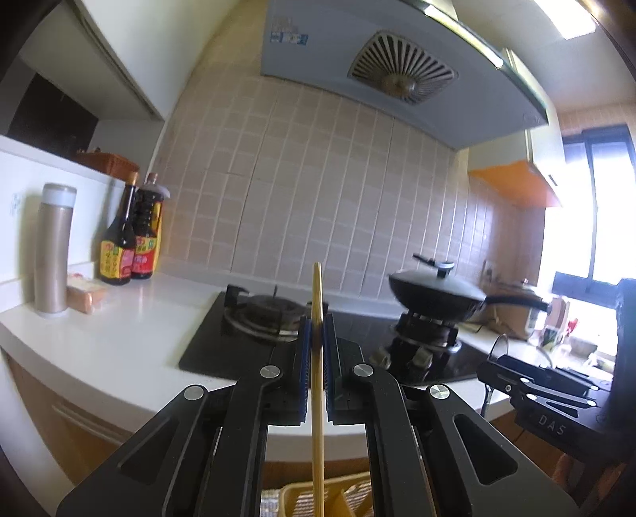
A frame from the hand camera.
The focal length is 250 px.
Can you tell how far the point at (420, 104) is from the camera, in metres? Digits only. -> 0.723
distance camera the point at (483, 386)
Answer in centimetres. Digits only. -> 35.4
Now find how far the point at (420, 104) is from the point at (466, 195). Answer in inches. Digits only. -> 18.4
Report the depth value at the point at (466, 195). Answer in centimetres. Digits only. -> 94.1
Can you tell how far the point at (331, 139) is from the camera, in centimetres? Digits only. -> 77.5
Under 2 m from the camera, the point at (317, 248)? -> yes
